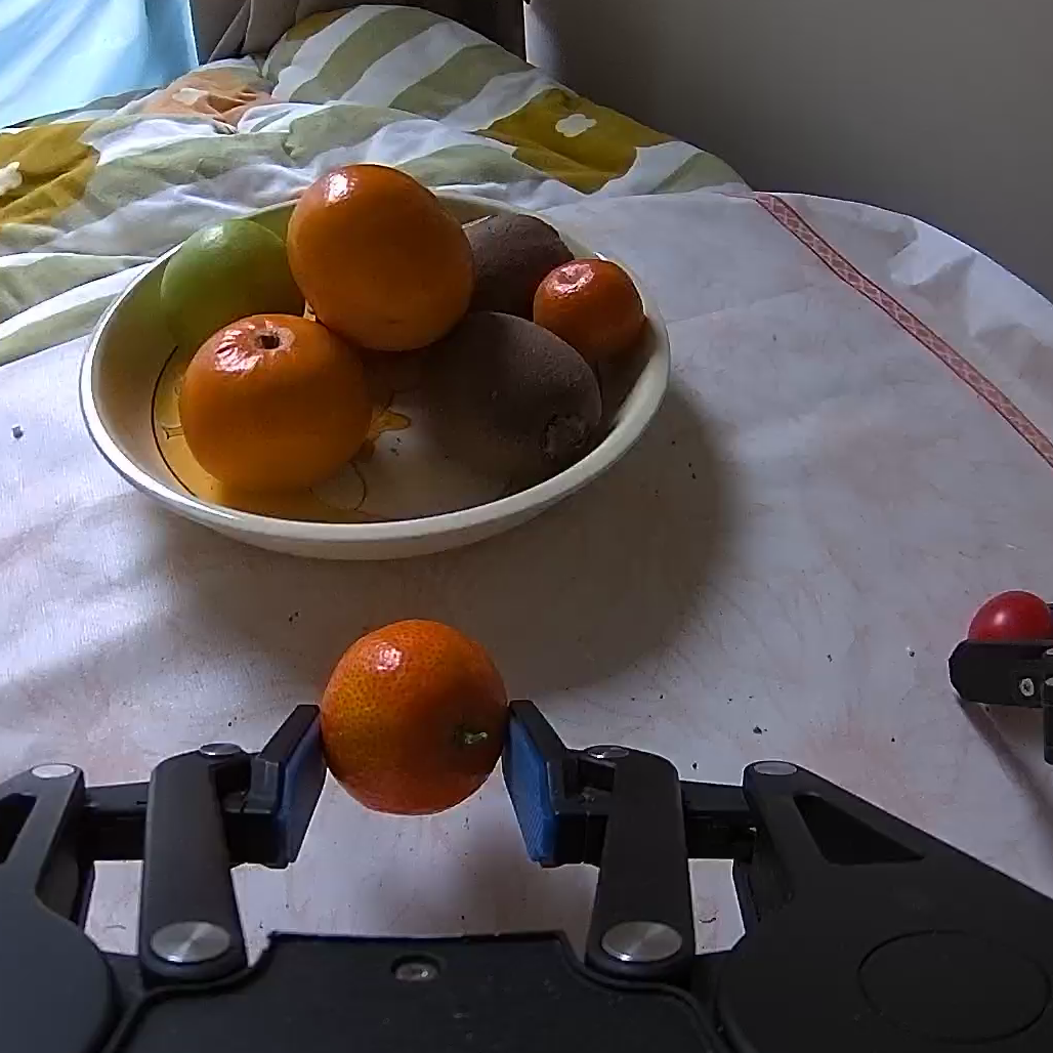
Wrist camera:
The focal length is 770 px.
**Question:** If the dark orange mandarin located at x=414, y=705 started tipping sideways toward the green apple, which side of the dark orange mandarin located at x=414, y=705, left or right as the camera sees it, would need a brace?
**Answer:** Left.

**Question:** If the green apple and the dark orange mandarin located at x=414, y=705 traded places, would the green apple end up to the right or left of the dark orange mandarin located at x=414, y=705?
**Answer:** Right.

